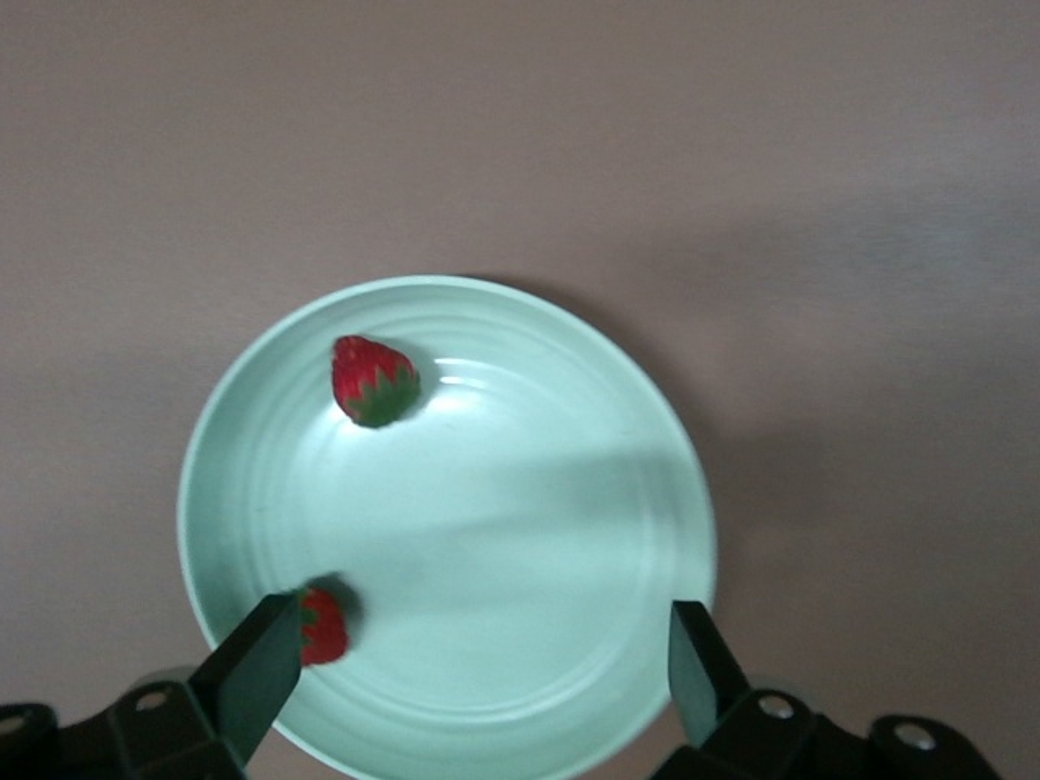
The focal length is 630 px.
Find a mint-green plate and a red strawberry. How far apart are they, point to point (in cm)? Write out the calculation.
Mint-green plate: at (517, 532), depth ≈ 24.6 cm
Red strawberry: at (374, 377), depth ≈ 21.6 cm
Offset in the image plane ≈ 7.7 cm
Depth offset = 24.6 - 21.6 = 3.0 cm
Total distance = √(offset in the image plane² + depth offset²) = √(7.7² + 3.0²) = 8.3 cm
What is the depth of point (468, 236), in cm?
23.8
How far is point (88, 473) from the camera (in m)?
0.269
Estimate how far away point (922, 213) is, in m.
0.220
